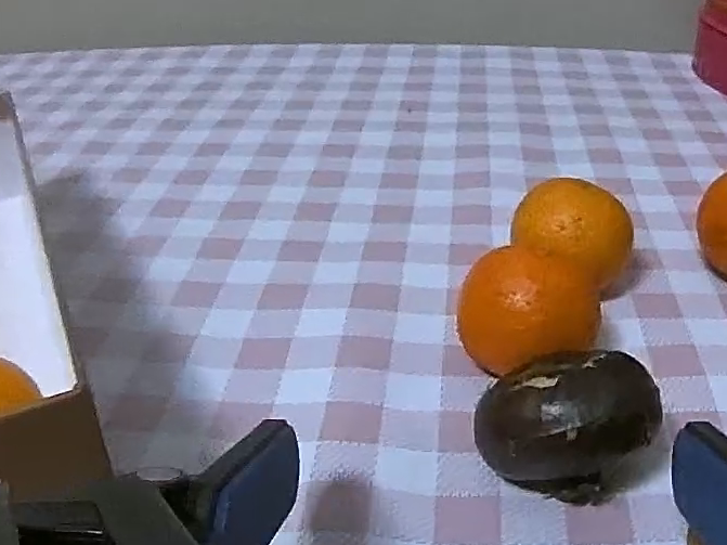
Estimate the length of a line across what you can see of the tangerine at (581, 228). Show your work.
Real size ≈ 3.7 cm
Edges: (524, 198), (630, 254)
Apparent size = √((630 - 524)² + (254 - 198)²) = 120 px
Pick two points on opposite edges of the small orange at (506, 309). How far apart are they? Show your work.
Real size ≈ 3.8 cm
Edges: (456, 324), (593, 284)
Apparent size = √((593 - 456)² + (324 - 284)²) = 143 px
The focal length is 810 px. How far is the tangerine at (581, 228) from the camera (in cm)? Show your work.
Distance = focal length · real size / apparent size = 810 · 3.7 / 120 = 25.0 cm
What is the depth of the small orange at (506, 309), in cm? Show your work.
Distance = focal length · real size / apparent size = 810 · 3.8 / 143 = 21.5 cm
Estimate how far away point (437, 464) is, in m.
0.191
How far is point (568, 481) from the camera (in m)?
0.175
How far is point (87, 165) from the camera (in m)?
0.337
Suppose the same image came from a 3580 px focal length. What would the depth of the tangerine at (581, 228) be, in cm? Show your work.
Distance = focal length · real size / apparent size = 3580 · 3.7 / 120 = 110.4 cm
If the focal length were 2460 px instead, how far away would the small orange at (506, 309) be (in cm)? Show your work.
Distance = focal length · real size / apparent size = 2460 · 3.8 / 143 = 65.4 cm
